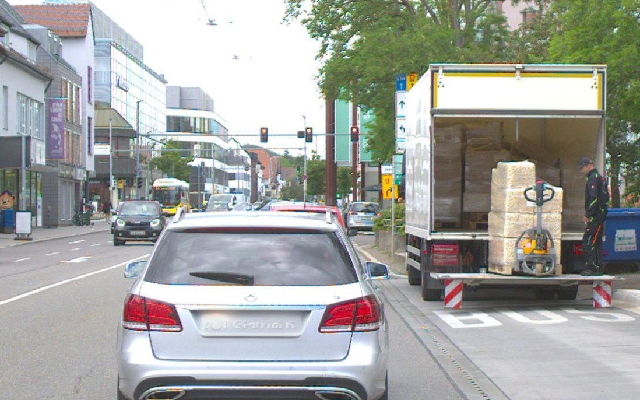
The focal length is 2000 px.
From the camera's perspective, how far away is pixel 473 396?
16101mm

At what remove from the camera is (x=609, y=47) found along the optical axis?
34.8 metres

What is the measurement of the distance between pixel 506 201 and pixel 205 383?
856 inches

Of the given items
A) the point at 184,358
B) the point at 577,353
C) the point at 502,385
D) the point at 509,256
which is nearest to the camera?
the point at 184,358

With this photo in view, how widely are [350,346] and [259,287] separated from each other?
666 mm

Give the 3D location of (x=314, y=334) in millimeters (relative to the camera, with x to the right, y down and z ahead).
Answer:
(-35, 833, 12384)

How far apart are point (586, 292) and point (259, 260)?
19.3 meters

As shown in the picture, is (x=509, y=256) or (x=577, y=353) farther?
(x=509, y=256)

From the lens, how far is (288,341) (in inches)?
480

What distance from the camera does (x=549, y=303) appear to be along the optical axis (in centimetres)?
2933

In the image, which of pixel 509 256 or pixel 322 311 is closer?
pixel 322 311

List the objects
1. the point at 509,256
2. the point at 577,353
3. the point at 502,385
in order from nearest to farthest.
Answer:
1. the point at 502,385
2. the point at 577,353
3. the point at 509,256

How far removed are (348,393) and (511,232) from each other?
16.2 m

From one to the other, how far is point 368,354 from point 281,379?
0.57 meters

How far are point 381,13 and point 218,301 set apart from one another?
67.5 m

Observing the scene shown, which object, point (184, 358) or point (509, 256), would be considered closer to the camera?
point (184, 358)

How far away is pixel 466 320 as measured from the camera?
2625 centimetres

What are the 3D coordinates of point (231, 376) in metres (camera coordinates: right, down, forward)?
(-0.54, 1.08, 12.24)

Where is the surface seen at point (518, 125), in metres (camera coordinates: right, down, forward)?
(3.45, -1.29, 34.80)

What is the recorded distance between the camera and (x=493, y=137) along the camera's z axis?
114ft

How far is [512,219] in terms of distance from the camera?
92.4 ft

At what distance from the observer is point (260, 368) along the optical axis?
484 inches

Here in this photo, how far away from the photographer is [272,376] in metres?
12.3
